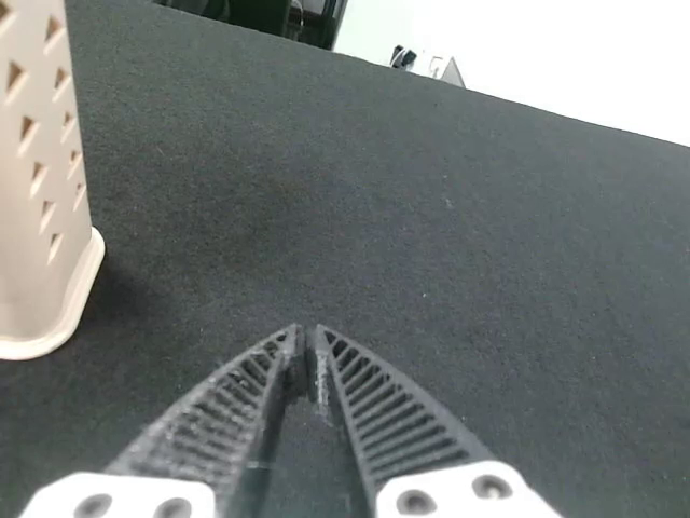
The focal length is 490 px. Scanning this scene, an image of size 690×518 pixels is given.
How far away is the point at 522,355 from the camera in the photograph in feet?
0.848

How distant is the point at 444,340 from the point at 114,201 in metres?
0.186

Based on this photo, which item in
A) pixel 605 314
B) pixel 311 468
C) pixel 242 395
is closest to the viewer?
pixel 242 395

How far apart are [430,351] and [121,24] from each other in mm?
320

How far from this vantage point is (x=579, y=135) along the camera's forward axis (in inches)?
17.93

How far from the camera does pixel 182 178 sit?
0.913 feet

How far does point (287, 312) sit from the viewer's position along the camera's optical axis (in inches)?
9.37

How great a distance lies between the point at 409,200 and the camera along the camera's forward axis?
1.043 ft

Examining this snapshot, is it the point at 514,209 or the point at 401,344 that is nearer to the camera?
the point at 401,344

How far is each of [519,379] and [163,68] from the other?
300 mm

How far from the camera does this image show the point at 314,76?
0.393 metres

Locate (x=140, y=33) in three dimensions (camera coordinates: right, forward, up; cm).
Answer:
(-14.5, 35.8, 16.0)

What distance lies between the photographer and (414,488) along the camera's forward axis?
76 mm

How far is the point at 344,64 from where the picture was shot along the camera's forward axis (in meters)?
0.424

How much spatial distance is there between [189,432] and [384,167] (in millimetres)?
266

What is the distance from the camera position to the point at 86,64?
32.3 cm

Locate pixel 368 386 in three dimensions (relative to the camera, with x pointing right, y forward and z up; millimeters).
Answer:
(6, 107, -29)

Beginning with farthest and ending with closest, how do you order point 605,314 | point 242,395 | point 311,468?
point 605,314, point 311,468, point 242,395

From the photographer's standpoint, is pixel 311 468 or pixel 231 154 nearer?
pixel 311 468

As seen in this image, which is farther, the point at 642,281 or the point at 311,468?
the point at 642,281

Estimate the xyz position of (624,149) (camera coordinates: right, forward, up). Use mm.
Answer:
(270, 464, 98)

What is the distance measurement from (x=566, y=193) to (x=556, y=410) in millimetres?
194

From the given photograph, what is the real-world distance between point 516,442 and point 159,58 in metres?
0.329
